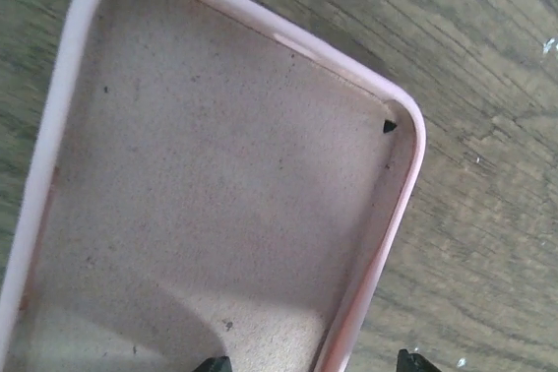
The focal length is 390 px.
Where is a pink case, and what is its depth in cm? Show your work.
Position in the image: (234, 187)
Endpoints: (22, 208), (372, 293)
Span in the image = √((372 - 22)² + (293 - 208)²) = 360 px
Real span ≈ 8.6 cm
Distance = focal length × real span / span in the image = 390 × 8.6 / 360 = 9.3 cm
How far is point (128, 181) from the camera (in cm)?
7.9
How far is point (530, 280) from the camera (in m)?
0.14
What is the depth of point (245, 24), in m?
0.08
